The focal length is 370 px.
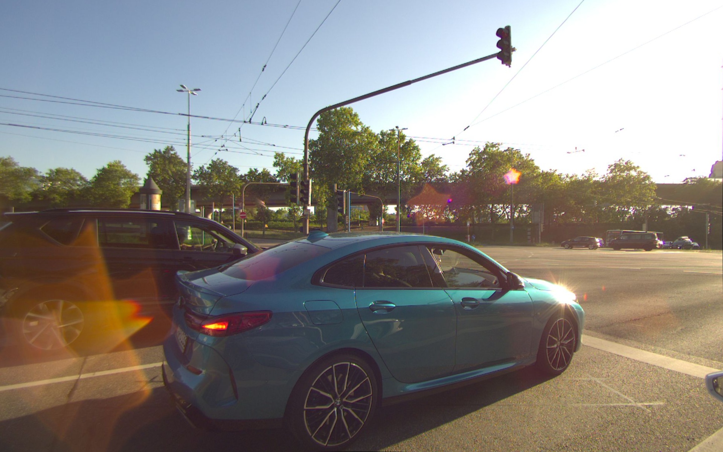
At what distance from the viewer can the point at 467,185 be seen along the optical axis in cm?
7341

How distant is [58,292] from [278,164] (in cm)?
5158

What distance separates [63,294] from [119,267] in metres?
0.59

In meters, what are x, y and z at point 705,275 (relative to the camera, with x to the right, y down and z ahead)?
(11.78, 1.54, 12.80)

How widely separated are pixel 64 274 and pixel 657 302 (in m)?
10.5

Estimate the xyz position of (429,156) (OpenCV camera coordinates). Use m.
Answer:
(14.11, -14.98, 79.91)

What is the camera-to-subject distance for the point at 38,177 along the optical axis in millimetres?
78234

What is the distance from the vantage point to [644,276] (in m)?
12.4

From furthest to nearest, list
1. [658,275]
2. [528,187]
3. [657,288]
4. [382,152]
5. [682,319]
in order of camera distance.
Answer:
[528,187] > [382,152] > [658,275] > [657,288] > [682,319]

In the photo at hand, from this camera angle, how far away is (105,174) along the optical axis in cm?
7298

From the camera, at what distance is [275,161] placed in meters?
52.6

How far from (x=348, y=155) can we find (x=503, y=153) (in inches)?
1332

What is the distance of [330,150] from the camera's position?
46.7 metres

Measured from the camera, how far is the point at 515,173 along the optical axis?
67.9 metres

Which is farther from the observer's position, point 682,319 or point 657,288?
point 657,288

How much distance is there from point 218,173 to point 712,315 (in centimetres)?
7670

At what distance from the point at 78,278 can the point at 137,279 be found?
60 cm

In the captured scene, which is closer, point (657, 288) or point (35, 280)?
point (35, 280)

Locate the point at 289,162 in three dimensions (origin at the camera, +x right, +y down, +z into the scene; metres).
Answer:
(-10.61, -9.12, 52.75)

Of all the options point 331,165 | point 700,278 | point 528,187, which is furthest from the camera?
point 528,187

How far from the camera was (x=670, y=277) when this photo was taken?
39.8ft

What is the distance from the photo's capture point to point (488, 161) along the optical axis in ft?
224
